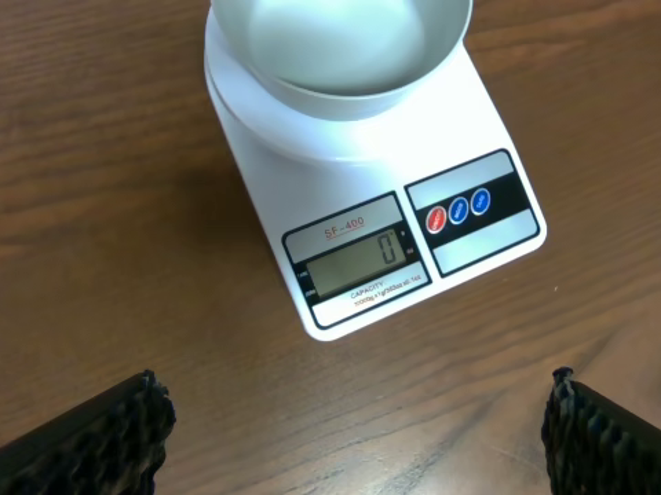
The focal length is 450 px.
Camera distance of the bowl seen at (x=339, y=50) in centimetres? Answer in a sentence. That's 24.1 cm.
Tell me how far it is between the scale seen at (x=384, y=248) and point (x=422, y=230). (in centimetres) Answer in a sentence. They're about 2.3 cm apart.
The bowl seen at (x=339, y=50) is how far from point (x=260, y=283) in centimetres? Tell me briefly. ~13.5 cm
